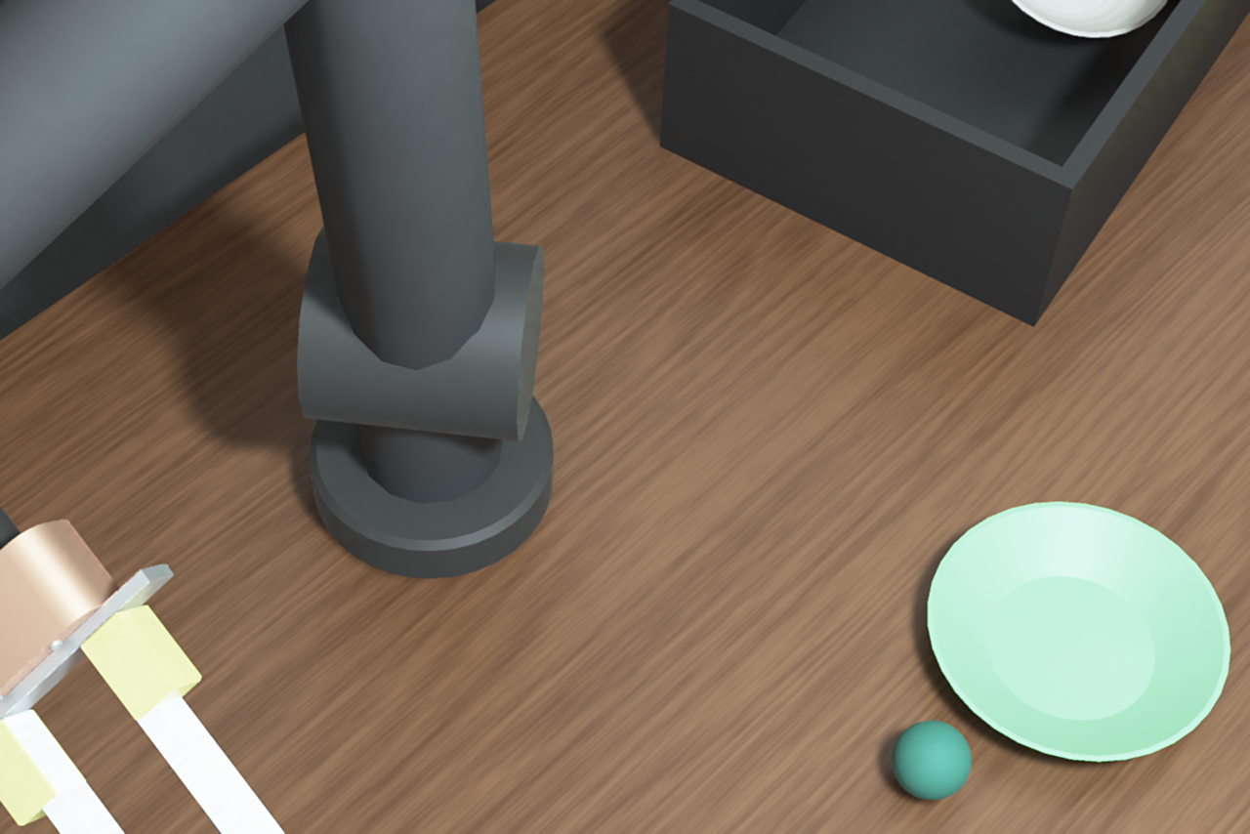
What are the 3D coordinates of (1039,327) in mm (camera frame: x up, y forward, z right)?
(53, 1339, 244)

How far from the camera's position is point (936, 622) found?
1.187m

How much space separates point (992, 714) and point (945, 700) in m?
0.035

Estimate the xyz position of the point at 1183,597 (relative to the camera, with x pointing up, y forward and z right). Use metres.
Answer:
(-0.096, 1.209, 0.297)

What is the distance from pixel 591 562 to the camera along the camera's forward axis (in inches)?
48.45

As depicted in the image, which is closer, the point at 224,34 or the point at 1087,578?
the point at 224,34

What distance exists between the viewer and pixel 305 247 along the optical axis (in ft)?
4.455

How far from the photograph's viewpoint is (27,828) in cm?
112.6

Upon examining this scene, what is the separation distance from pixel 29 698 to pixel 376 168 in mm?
258

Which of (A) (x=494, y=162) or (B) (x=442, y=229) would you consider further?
(A) (x=494, y=162)

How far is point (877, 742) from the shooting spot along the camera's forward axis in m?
1.170

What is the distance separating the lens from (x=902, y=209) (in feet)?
4.366

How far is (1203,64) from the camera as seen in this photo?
144.0 centimetres

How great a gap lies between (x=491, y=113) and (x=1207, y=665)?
56.0cm

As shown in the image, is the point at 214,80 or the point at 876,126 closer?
the point at 214,80

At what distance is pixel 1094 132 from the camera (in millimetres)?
1269

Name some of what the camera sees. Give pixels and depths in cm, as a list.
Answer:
- ball (931, 760): 112.3 cm

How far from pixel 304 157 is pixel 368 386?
32.9 centimetres
